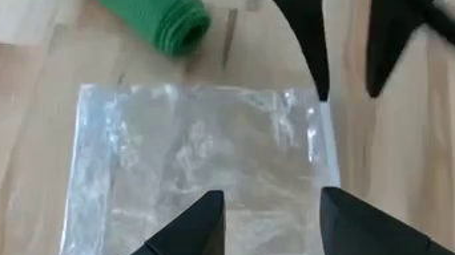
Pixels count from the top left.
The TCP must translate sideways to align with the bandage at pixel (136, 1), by 7 cm left.
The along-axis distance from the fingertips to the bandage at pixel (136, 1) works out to 17 cm.
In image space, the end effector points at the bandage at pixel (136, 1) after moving up.
